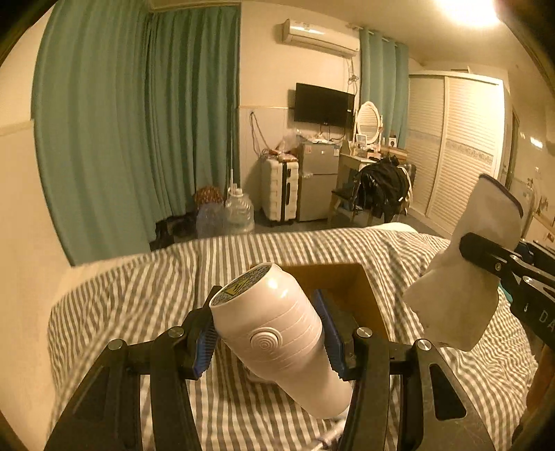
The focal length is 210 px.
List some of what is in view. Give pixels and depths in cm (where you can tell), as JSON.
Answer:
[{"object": "white hair dryer", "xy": [274, 333], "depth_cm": 7.6}, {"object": "open cardboard box", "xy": [346, 281], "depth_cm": 42.3}, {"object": "sock", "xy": [461, 281]}]

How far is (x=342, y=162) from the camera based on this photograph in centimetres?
220.9

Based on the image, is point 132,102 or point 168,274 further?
point 132,102

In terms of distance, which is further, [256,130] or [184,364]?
[256,130]

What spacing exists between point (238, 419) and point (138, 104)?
219.7 cm

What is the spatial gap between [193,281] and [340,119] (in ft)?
7.856

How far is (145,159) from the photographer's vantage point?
1.691 m

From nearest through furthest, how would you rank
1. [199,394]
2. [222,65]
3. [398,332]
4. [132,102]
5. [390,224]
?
1. [199,394]
2. [398,332]
3. [390,224]
4. [132,102]
5. [222,65]

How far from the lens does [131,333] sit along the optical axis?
26.2 centimetres

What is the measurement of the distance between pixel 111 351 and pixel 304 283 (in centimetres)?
38.7

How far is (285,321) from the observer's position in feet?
0.257

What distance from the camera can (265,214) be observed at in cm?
221.5

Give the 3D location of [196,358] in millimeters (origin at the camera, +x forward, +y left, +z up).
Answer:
(65, 26, -44)

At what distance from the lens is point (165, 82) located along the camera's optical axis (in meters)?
1.537

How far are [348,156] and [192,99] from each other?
1.766 meters

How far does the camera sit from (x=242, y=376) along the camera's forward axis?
31.4 centimetres

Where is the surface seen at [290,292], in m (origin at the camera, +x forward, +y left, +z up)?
(0.085, -0.009, -0.023)

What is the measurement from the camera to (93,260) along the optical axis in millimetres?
796
